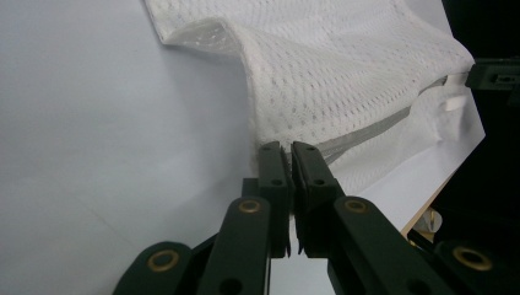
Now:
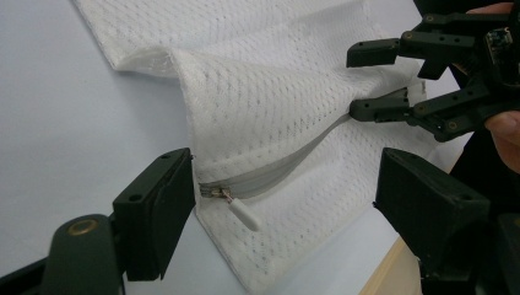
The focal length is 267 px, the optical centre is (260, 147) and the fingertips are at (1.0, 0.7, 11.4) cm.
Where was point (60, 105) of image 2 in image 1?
[111, 72]
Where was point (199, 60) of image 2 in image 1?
[256, 36]
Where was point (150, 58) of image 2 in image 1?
[199, 31]
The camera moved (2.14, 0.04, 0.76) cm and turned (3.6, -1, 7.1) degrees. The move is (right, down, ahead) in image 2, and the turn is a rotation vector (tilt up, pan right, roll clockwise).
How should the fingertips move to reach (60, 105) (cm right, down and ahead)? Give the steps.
Same point in image 1: (111, 72)
Lens distortion: small
Corrected for the turn = (111, 72) rotated by (-3.6, 1, -7.1) degrees = (112, 109)
Disparity in x = 112 - 60 = 52 px
Pixels from centre = 112 - 260 = -148 px
Depth = (focal length * move right - pixels from centre * move ahead) / disparity = (267 * 2.14 - (-148) * 0.76) / 52 = (571.38 - (-112.48)) / 52 = 683.86 / 52 = 13.2 cm
Right of the camera = (x - centre x) * depth / focal length = (60 - 260) * 13.2 / 267 = -9.9 cm
Down from the camera = (y - centre y) * depth / focal length = (105 - 147) * 13.2 / 267 = -2.1 cm
From the fingertips = (right, down, depth) - fingertips = (-9.9, -2.1, 13.2) - (1.0, 0.7, 11.4) = (-10.9, -2.8, 1.8) cm
Between the fingers? no
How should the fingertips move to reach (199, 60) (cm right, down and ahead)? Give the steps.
Same point in image 1: (256, 36)
Lens distortion: small
Corrected for the turn = (256, 36) rotated by (-3.6, 1, -7.1) degrees = (248, 56)
Disparity in x = 248 - 199 = 49 px
Pixels from centre = 248 - 260 = -12 px
Depth = (focal length * move right - pixels from centre * move ahead) / disparity = (267 * 2.14 - (-12) * 0.76) / 49 = (571.38 - (-9.12)) / 49 = 580.5 / 49 = 11.8 cm
Right of the camera = (x - centre x) * depth / focal length = (199 - 260) * 11.8 / 267 = -2.7 cm
Down from the camera = (y - centre y) * depth / focal length = (60 - 147) * 11.8 / 267 = -3.8 cm
From the fingertips = (right, down, depth) - fingertips = (-2.7, -3.8, 11.8) - (1.0, 0.7, 11.4) = (-3.7, -4.5, 0.4) cm
Between the fingers? no
